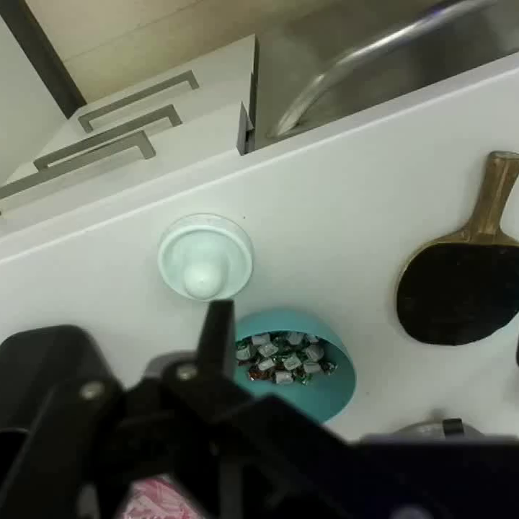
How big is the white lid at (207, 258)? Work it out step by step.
Physical size ~ 9.9 cm
Edges: (158, 258), (252, 258)
Size in the image = 252 - 158 = 94 px
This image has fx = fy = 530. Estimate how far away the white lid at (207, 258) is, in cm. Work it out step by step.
Distance = focal length * physical size / size in the image = 530 * 9.9 / 94 = 55.8 cm
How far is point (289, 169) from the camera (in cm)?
52.7
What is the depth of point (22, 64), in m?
1.19
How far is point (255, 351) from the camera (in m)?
0.66
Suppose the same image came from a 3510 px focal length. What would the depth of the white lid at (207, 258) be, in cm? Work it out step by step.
Distance = focal length * physical size / size in the image = 3510 * 9.9 / 94 = 369.7 cm
